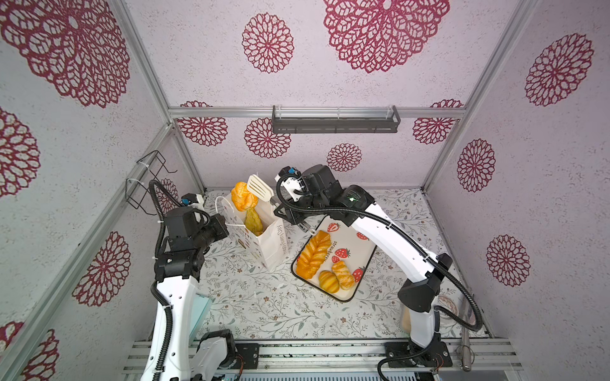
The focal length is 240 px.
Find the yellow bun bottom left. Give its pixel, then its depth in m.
(328, 281), 0.874 m
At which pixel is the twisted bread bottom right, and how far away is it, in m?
(346, 280), 0.882 m
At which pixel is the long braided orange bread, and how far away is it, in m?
(311, 258), 0.955 m
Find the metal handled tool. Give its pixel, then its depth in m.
(466, 353), 0.750 m
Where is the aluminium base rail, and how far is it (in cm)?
(272, 356), 77.0 cm
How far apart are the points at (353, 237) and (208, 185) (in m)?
0.804
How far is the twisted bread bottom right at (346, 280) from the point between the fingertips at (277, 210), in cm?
39.3
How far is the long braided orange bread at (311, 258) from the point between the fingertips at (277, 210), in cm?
33.2
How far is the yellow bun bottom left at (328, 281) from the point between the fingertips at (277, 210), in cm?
35.5
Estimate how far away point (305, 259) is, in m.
0.938
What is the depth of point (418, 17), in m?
0.731
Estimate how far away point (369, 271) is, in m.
0.952
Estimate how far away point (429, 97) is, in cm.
92.6
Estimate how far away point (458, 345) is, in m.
0.781
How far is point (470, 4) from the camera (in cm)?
71.0
